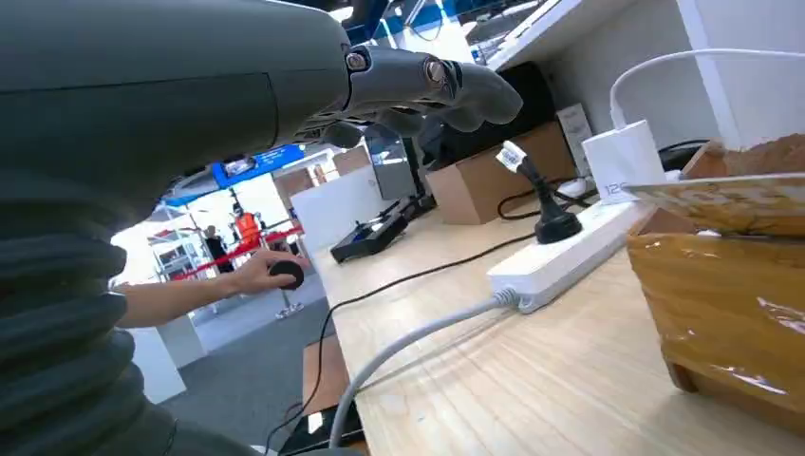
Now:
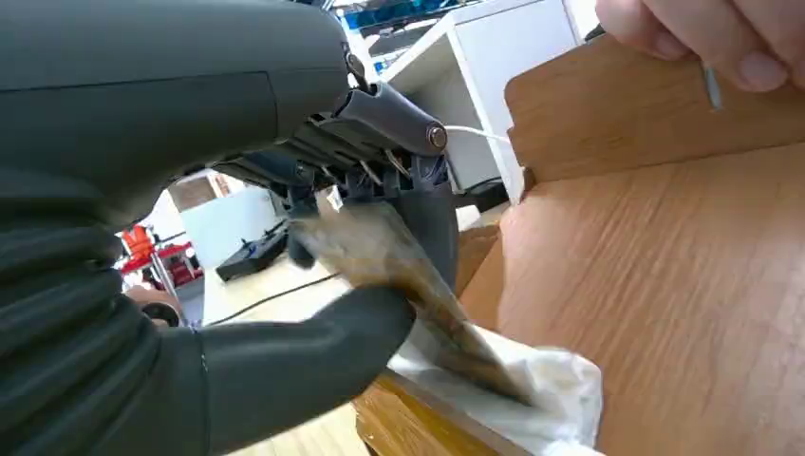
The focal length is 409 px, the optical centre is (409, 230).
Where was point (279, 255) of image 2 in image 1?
[395, 237]
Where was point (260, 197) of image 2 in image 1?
[366, 181]
